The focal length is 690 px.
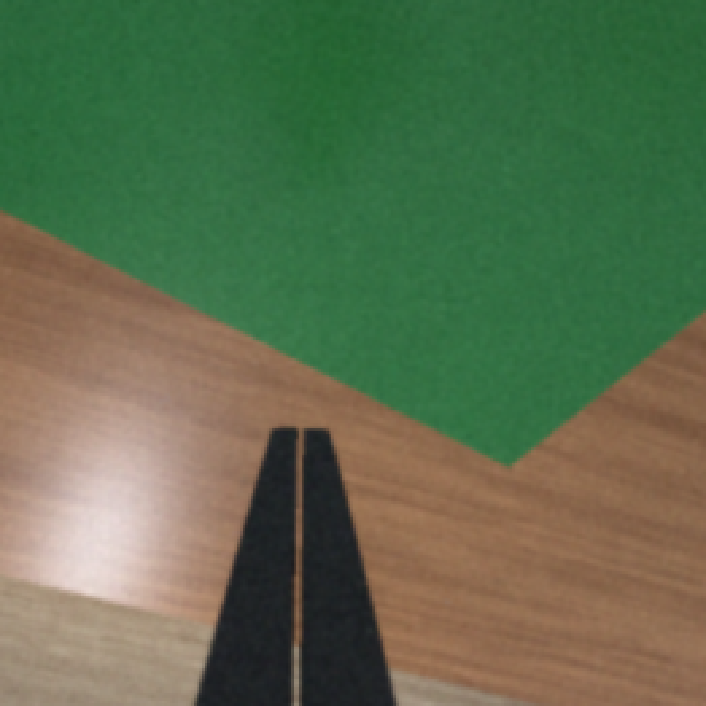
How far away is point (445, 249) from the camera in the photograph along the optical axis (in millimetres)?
215

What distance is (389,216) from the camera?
20.8cm

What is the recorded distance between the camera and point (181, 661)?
1.819m

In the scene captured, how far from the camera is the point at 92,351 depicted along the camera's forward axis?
0.239 metres

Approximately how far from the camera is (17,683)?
1901 millimetres

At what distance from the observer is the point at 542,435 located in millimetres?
267

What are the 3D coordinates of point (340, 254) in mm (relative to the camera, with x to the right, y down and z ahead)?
(-5, -30, 215)

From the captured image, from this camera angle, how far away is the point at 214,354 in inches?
9.51

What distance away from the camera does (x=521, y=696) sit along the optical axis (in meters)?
0.400

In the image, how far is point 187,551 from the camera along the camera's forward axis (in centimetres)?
31.4

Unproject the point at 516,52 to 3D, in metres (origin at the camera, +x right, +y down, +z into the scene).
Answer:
(0.040, -0.076, 0.180)
